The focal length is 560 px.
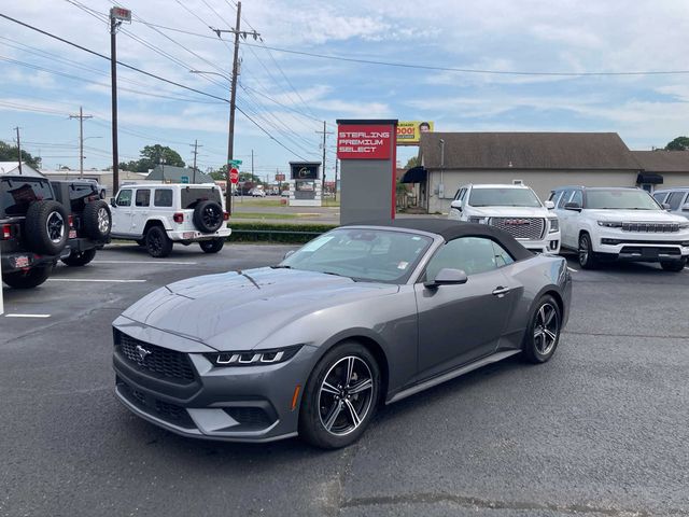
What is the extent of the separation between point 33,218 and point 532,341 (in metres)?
7.33

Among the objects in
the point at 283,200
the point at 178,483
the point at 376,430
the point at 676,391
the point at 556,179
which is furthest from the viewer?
the point at 283,200

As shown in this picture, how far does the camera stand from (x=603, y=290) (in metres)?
9.51

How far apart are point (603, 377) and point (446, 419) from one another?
1855 mm

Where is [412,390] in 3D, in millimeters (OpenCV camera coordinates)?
(495, 955, 4031)

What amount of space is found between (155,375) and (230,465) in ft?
2.33

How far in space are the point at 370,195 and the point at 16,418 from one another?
41.2 ft

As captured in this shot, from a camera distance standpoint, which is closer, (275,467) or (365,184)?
(275,467)

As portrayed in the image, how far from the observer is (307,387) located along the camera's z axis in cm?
331

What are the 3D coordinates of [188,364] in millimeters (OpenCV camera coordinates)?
(-893, 609, 3195)

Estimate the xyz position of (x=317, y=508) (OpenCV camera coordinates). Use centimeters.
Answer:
(-14, 131, 291)

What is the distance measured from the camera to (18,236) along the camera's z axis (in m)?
8.42

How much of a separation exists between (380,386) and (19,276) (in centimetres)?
783

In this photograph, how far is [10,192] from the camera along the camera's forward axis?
27.8ft

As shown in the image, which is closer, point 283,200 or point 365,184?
point 365,184

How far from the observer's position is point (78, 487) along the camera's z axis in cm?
311

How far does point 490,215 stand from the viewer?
1128 centimetres

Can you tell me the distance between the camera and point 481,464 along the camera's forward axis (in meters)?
3.40

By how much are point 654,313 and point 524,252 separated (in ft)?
11.4

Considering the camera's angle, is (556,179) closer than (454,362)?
No

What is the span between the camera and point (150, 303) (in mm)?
3910

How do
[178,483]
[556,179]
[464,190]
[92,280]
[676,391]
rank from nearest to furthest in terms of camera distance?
[178,483] → [676,391] → [92,280] → [464,190] → [556,179]

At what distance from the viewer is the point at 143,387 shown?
11.3ft
